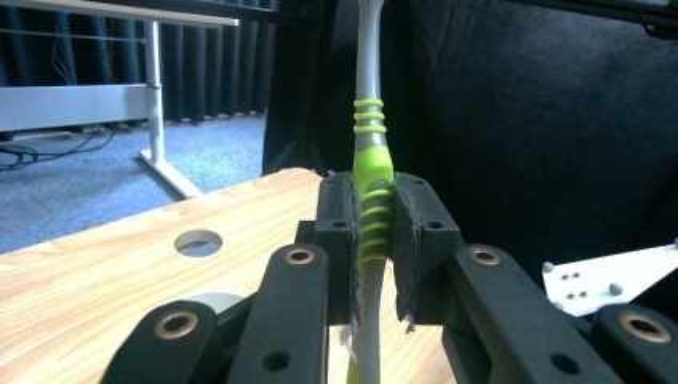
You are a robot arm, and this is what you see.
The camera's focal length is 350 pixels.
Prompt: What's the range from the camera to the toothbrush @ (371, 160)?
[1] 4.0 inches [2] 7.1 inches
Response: 1

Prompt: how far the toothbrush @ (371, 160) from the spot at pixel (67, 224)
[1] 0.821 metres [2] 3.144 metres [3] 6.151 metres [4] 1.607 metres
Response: 4

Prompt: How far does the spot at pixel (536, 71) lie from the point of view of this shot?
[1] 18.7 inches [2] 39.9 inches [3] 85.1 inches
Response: 2

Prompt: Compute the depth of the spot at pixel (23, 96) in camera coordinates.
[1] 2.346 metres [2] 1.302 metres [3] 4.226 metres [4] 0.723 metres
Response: 2

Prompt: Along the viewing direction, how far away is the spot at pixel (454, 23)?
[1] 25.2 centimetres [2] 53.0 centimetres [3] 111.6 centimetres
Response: 3

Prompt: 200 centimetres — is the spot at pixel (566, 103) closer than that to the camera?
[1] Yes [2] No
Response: 1

